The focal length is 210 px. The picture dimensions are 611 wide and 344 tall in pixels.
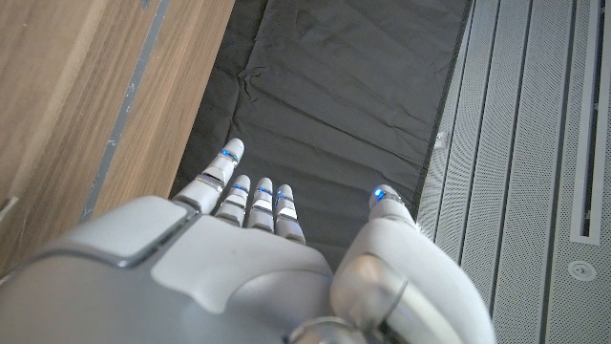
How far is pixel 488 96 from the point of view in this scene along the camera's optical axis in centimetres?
152.6

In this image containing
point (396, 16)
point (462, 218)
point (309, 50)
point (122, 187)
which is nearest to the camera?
point (122, 187)

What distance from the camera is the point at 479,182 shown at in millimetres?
1403

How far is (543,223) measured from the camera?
3.474ft

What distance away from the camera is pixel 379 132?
0.801 meters

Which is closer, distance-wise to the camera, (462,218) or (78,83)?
(78,83)

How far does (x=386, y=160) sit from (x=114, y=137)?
78.7 centimetres

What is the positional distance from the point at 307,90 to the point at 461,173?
1.430 m

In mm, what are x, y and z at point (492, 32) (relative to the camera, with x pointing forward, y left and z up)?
(1644, -1483, 1035)

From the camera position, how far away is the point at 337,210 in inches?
29.53

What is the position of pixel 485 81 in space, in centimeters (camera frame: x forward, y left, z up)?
(157.6, -137.3, 65.7)

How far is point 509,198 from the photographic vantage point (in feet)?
4.023

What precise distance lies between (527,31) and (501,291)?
1.543 m

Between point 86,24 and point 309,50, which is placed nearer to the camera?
point 86,24

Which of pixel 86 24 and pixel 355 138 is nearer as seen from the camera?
pixel 86 24

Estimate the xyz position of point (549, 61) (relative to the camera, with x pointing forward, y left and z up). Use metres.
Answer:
(1.229, -1.441, 0.620)

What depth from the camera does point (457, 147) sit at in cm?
162.8

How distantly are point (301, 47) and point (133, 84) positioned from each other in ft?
1.883

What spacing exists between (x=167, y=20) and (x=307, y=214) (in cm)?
56.7

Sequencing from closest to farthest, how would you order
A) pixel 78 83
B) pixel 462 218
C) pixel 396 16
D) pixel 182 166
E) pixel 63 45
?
pixel 63 45 → pixel 78 83 → pixel 182 166 → pixel 396 16 → pixel 462 218

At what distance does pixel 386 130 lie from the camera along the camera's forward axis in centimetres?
81.1

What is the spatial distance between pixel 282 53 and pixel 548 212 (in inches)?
56.96

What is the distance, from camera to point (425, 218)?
170.4cm
